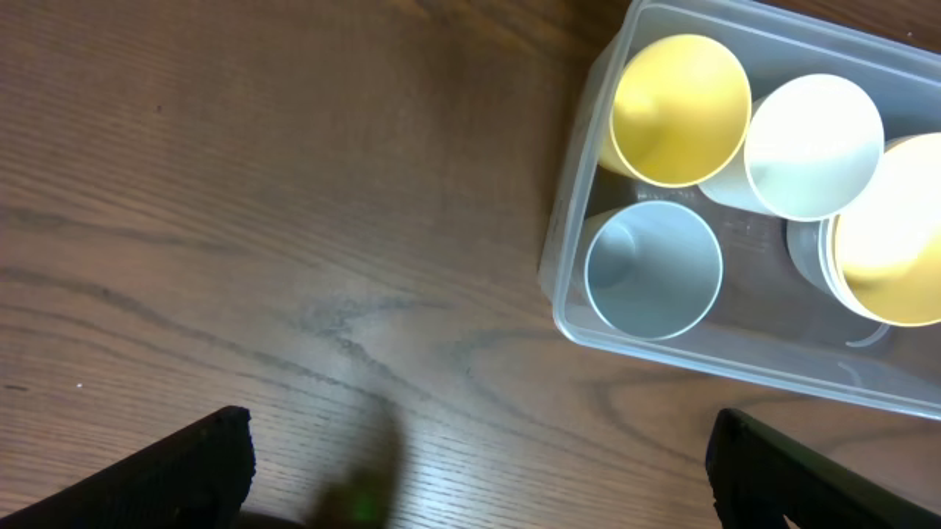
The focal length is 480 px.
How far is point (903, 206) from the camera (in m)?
0.319
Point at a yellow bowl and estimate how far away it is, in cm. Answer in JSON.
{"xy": [887, 240], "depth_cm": 33.3}
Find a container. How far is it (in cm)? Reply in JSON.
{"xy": [780, 338], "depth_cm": 36.2}
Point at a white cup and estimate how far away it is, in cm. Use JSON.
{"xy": [799, 174], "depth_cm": 26.9}
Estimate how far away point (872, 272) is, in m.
0.339
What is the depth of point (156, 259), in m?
0.319
